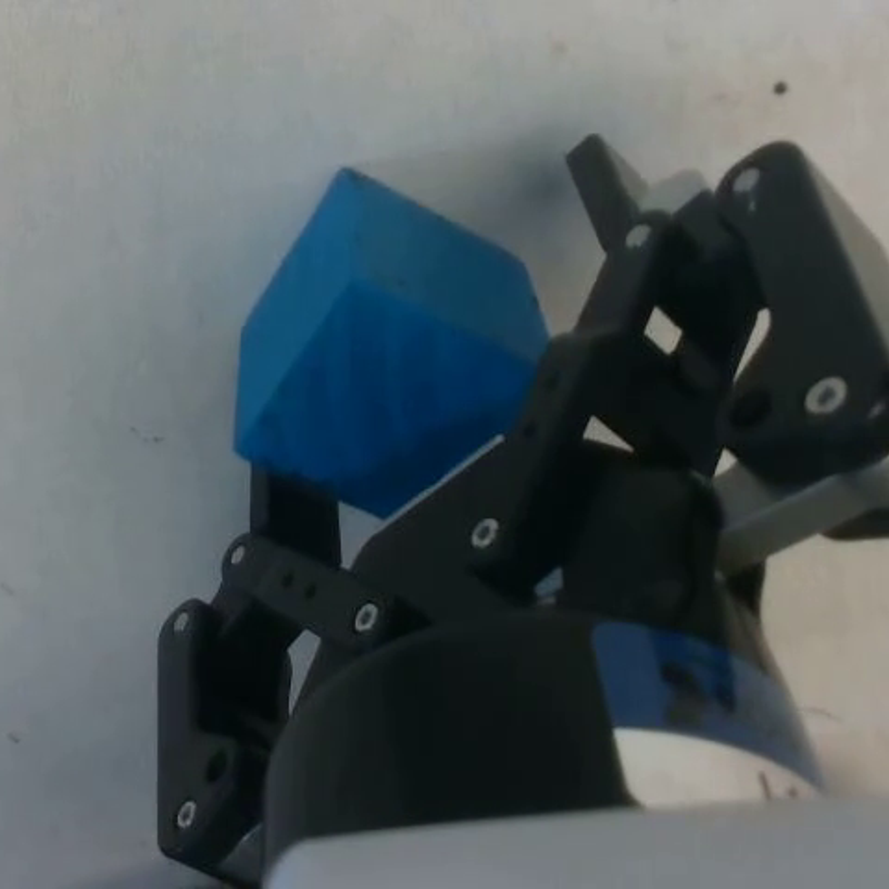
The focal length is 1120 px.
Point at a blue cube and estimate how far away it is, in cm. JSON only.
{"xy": [397, 332], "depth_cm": 21.2}
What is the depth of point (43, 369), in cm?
27.9
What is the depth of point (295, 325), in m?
0.227
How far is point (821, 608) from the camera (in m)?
0.330
